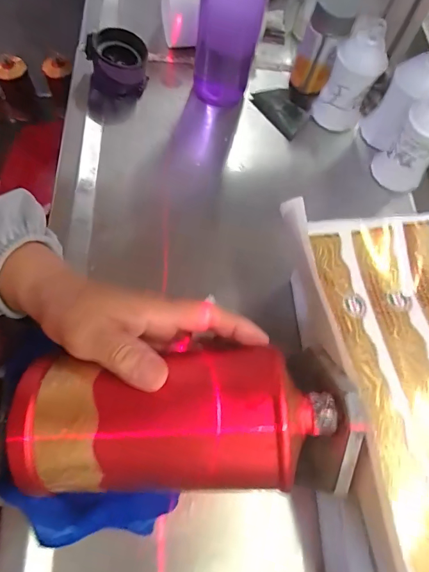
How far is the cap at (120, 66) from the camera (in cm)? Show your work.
Edge pixels: (115, 27), (115, 97)
Actual size ≈ 8.7 cm
Apparent size = 97 - 27 = 70 px
Focal length ≈ 390 px
Distance = focal length · actual size / apparent size = 390 · 8.7 / 70 = 48.5 cm
